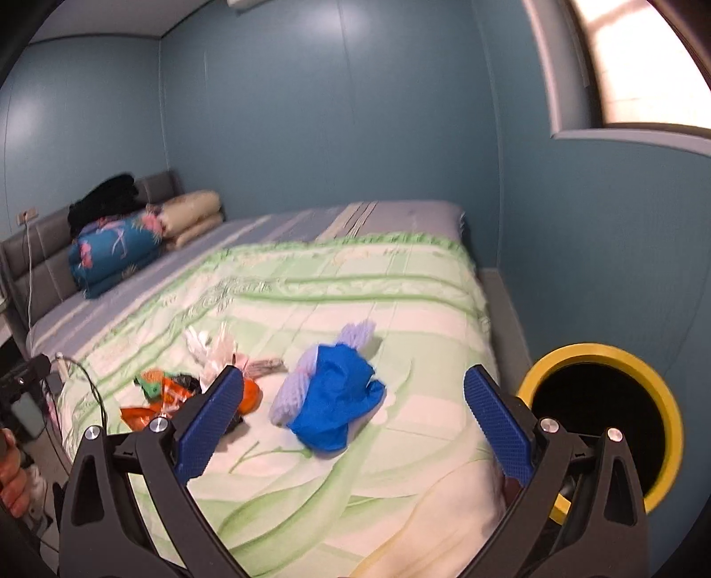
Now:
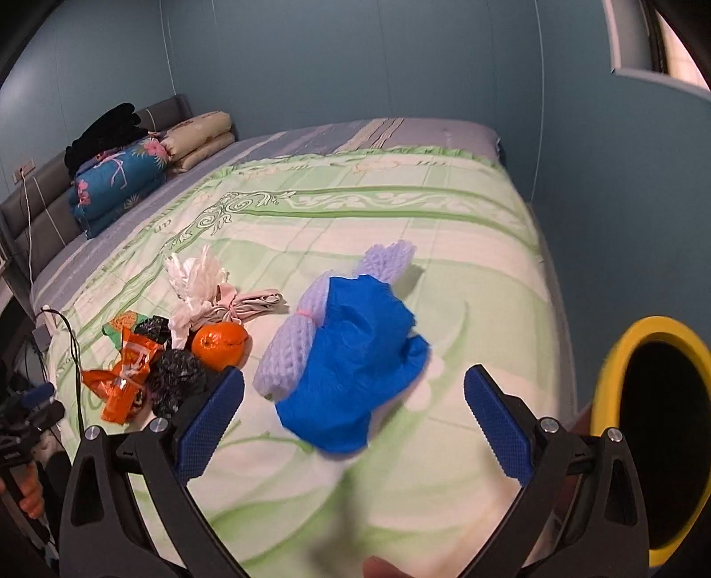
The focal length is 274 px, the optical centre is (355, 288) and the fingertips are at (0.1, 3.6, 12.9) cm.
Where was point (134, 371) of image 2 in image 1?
[176, 408]
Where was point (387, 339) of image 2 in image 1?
[356, 380]
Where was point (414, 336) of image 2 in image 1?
[374, 380]
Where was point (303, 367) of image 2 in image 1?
[304, 399]
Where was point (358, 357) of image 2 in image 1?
[337, 389]
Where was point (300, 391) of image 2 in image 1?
[302, 412]
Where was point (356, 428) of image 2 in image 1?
[339, 434]
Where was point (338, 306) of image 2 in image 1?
[324, 361]
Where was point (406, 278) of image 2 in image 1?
[370, 347]
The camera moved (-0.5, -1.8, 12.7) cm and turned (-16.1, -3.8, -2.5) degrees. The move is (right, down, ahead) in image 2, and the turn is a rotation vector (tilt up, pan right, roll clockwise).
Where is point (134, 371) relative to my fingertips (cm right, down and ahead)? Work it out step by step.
In image 1: (176, 408)
Lens distortion: too large to triangulate
Depth by eye ≈ 18.4 cm
Right of the camera ≈ -20.7 cm
Down from the camera ≈ 7.8 cm
Offset = (right, down, depth) − fingertips = (-20.7, 7.8, 18.4) − (0.1, 3.6, 12.9) = (-20.8, 4.2, 5.5) cm
Between the fingers? no
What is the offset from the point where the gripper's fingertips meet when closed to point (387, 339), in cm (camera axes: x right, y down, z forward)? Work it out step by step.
In image 1: (356, 380)
Lens distortion: too large to triangulate
Depth by eye ≈ 18.2 cm
Right of the camera = (x − centre x) × depth / focal length = (387 − 355) × 18.2 / 274 = 2.1 cm
Down from the camera = (y − centre y) × depth / focal length = (339 − 288) × 18.2 / 274 = 3.4 cm
Offset = (right, down, depth) − fingertips = (2.1, 3.4, 18.2) − (0.1, 3.6, 12.9) = (2.0, -0.2, 5.3) cm
Between the fingers? no
